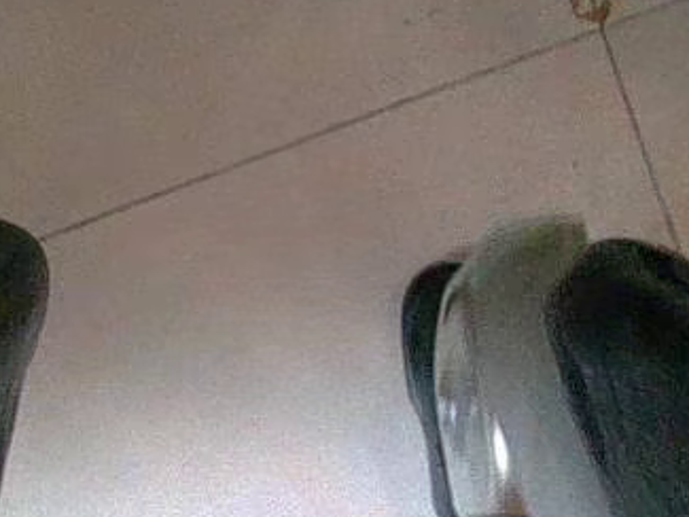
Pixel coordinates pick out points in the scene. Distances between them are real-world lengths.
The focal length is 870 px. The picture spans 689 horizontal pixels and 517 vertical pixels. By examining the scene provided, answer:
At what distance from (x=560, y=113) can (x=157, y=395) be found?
13.25 inches

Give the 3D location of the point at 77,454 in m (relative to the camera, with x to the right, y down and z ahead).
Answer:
(-0.193, 0.142, 0.611)

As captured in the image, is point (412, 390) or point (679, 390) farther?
point (412, 390)

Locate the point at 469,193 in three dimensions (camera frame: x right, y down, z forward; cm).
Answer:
(8.3, -4.3, 60.0)

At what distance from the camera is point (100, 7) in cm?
57.5

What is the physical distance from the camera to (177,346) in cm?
60.5

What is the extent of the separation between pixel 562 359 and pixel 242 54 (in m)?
0.507

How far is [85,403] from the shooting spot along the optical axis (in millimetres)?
607

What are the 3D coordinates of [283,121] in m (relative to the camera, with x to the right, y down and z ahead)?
(-0.043, -0.092, 0.589)

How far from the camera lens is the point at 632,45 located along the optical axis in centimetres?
59.6

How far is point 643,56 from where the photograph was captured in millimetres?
597

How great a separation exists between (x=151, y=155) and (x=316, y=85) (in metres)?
0.123

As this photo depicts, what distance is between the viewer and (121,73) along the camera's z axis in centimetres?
58.1

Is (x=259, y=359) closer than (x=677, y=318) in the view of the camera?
No

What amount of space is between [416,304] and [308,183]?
11.0 cm

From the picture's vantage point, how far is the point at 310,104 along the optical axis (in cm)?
58.8

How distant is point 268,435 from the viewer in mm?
613

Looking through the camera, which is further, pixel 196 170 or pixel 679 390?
pixel 196 170

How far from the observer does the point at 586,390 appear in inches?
3.94

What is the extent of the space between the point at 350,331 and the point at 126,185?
0.185 meters

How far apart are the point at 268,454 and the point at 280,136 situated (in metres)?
0.223
